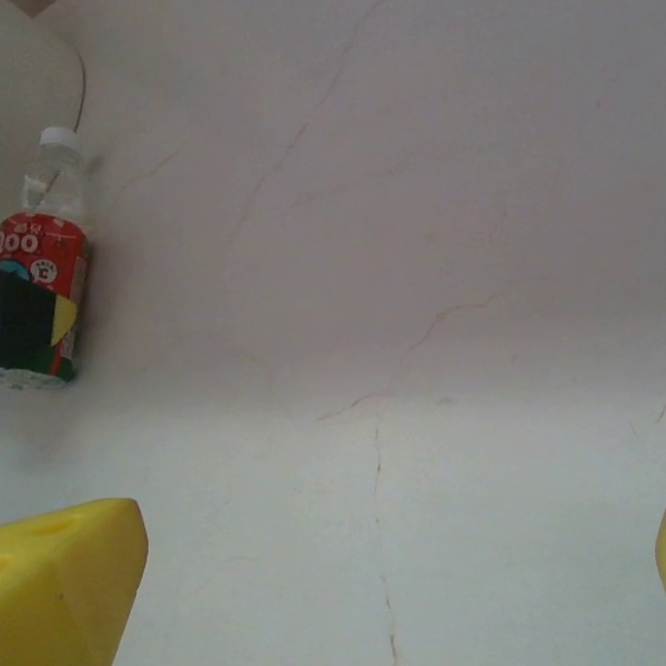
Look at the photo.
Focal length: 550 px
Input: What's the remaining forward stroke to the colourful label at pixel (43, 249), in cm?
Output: 30.9 centimeters
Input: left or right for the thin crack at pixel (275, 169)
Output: Left
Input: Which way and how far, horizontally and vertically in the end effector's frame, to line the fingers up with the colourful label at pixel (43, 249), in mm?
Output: 261 millimeters left; 50 millimeters down
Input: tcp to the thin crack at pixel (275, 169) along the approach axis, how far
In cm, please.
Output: 28.3 centimeters
